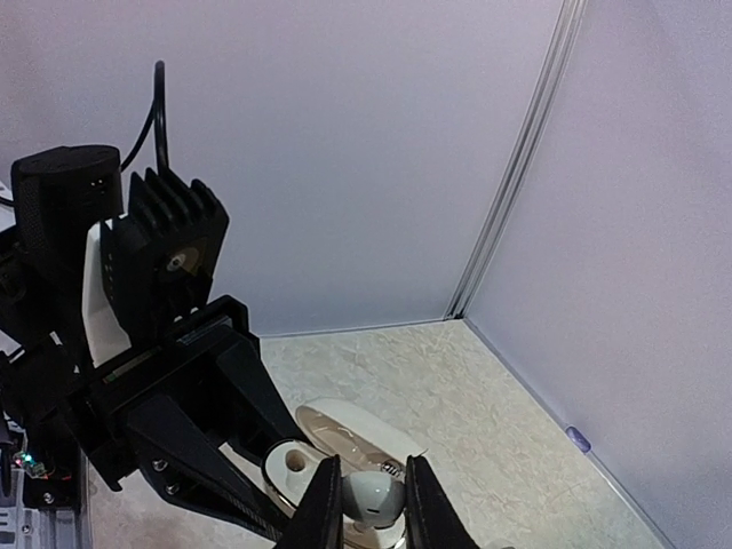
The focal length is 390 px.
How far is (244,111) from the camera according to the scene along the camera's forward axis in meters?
0.46

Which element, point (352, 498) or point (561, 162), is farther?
point (561, 162)

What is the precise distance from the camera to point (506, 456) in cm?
51.5

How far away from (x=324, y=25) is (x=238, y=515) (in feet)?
1.70

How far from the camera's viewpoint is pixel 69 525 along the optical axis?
0.26 metres

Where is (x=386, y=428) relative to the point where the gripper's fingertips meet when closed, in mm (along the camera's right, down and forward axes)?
(5, -3, 26)

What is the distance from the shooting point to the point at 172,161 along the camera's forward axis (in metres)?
0.45

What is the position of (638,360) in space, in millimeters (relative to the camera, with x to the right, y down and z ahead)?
(432, 140, 509)

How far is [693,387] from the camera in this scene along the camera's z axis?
421 mm

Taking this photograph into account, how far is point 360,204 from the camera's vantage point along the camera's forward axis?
0.62 m

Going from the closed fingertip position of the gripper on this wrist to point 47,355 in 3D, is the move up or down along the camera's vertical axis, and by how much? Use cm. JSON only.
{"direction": "down", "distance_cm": 2.5}

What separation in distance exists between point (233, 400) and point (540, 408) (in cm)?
62.7

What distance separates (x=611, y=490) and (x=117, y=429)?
67.5 cm

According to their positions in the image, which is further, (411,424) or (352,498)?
(411,424)

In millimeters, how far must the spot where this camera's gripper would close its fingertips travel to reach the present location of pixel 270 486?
42

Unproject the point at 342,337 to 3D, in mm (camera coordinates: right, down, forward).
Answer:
(-44, 112, 670)

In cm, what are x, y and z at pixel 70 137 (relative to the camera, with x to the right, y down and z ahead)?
(-36.4, -16.5, 36.1)

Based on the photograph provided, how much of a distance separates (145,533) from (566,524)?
0.53m

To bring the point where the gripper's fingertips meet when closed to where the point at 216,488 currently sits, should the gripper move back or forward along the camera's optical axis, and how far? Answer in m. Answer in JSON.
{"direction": "forward", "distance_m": 0.023}

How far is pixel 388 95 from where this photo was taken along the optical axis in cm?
53.3

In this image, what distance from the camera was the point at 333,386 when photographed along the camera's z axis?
566mm

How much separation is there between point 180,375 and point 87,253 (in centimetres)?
6.3

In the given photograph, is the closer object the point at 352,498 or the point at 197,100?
the point at 352,498

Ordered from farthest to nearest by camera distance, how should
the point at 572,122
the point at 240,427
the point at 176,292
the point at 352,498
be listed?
the point at 572,122
the point at 240,427
the point at 176,292
the point at 352,498

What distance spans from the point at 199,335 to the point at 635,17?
76.3 cm

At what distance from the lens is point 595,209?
0.58 m

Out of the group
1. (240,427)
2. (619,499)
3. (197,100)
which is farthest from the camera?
(619,499)
